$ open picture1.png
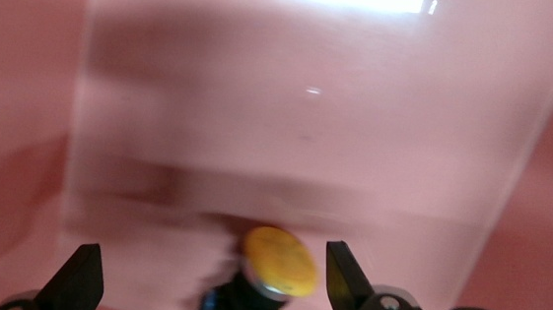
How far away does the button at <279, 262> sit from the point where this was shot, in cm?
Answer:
approximately 18.1 cm
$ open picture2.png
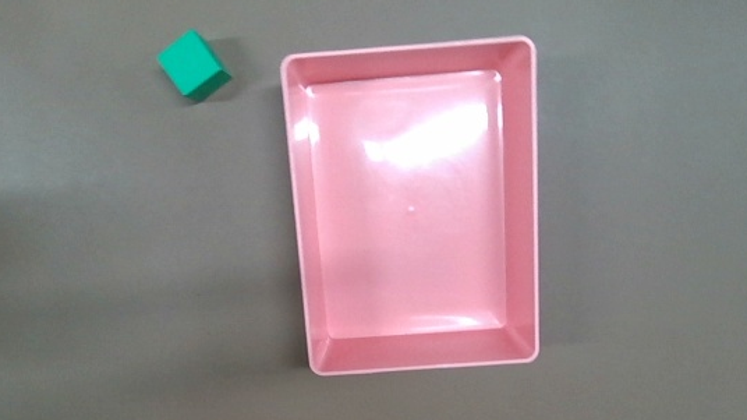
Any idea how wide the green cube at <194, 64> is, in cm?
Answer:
approximately 5.2 cm
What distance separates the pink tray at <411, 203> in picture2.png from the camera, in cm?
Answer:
approximately 62.9 cm
